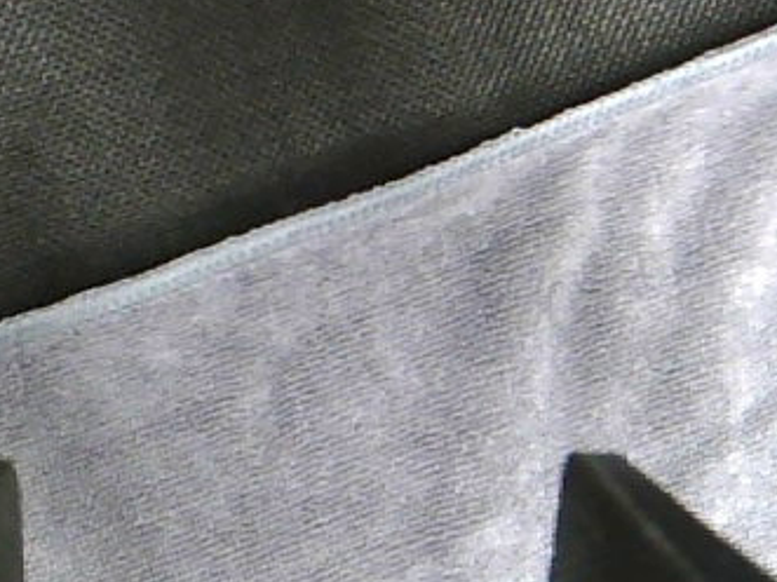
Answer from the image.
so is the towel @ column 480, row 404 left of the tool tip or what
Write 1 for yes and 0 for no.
0
